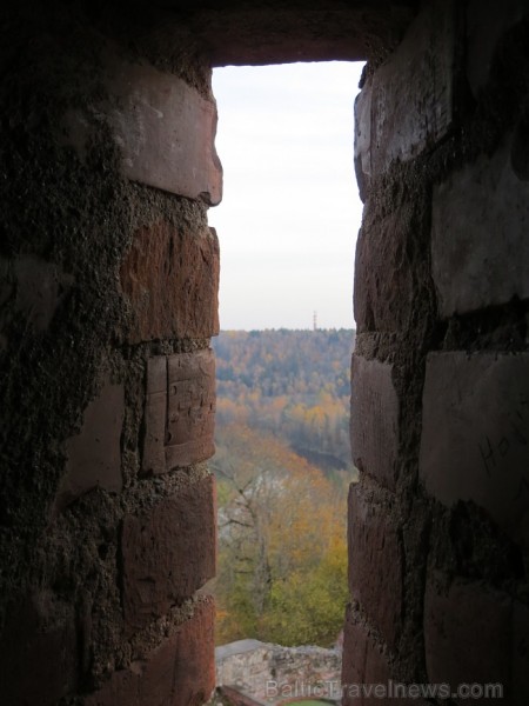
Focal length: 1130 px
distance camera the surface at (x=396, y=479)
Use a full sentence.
The camera is separated from the surface at (x=396, y=479) by 74.0 cm.
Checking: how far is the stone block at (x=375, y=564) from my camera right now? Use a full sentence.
The camera sees the stone block at (x=375, y=564) at a depth of 75.2 cm.
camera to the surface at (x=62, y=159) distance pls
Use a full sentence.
From where the picture was taken, the surface at (x=62, y=159) is about 72.5 cm away.
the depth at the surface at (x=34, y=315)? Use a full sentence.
In camera coordinates, the surface at (x=34, y=315) has a depth of 71.8 cm.
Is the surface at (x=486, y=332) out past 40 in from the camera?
no
